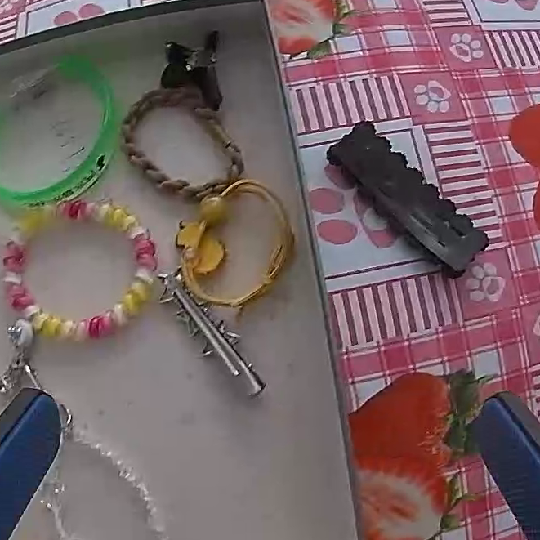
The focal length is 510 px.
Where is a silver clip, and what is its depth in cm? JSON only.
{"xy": [219, 341], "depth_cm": 20.2}
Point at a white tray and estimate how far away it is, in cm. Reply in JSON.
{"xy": [251, 481], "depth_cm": 19.5}
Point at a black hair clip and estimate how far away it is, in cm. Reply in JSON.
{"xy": [187, 64], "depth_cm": 21.7}
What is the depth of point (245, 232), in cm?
21.6
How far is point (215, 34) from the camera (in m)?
0.227
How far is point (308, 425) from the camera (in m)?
0.200
